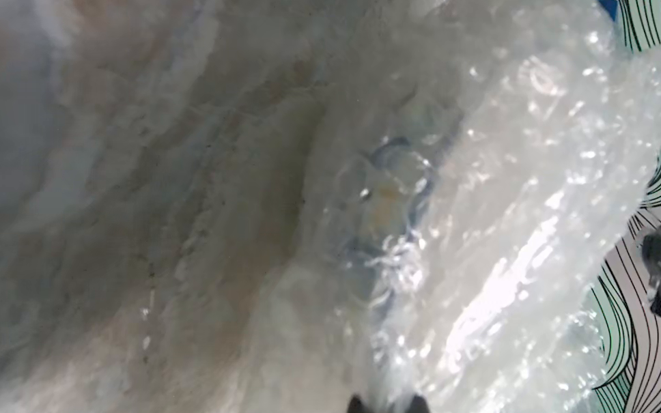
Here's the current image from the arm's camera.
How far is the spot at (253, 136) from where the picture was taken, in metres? 0.123 metres from the camera.
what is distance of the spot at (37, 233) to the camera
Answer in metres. The camera is 0.087 metres from the spot at (37, 233).
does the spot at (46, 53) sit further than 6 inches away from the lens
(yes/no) no
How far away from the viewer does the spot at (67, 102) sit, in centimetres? The depth is 8.6 centimetres.
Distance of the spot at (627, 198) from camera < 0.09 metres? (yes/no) no
